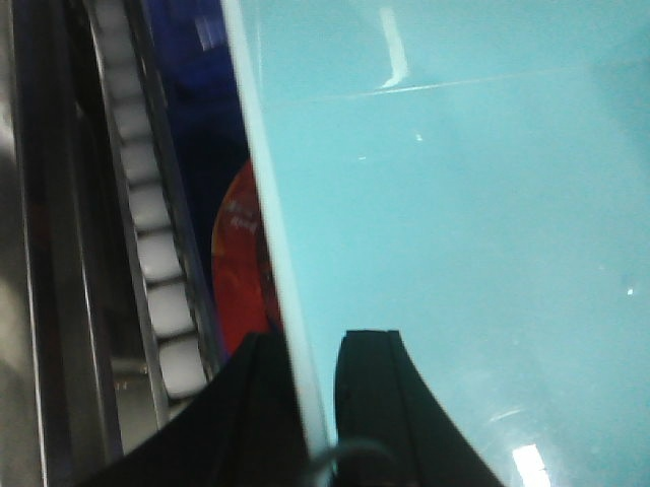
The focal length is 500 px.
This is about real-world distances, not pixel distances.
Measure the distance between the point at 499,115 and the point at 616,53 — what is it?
0.069 m

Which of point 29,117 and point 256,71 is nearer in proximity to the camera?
point 256,71

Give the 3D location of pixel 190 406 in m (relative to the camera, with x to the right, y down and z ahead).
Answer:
(-0.021, 0.031, 0.085)

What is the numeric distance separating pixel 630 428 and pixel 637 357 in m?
0.028

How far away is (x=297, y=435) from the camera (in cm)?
8.5

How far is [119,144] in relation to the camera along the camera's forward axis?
1.207ft

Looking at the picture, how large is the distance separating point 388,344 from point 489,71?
0.177 meters

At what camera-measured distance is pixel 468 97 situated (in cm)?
23.6

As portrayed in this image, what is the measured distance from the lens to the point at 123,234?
0.331 metres

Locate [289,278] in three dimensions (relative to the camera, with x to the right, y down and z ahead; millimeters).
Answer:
(-5, 13, 111)

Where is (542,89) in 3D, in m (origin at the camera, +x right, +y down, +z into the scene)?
(0.110, -0.063, 0.243)

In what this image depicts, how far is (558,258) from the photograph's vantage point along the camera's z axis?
0.217 metres

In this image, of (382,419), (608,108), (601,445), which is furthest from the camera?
(608,108)

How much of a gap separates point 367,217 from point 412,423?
0.471ft

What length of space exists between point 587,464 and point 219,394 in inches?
6.73

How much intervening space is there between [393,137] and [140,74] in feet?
0.813

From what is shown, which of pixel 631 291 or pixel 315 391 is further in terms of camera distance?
pixel 631 291

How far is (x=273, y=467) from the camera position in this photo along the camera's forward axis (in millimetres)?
77

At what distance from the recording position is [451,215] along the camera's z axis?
0.219 meters

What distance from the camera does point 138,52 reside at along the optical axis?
39.6 centimetres

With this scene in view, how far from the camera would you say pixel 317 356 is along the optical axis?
19.4cm

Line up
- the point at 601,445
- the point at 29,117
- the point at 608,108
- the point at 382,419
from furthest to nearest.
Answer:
the point at 29,117
the point at 608,108
the point at 601,445
the point at 382,419

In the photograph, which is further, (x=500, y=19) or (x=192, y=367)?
(x=192, y=367)
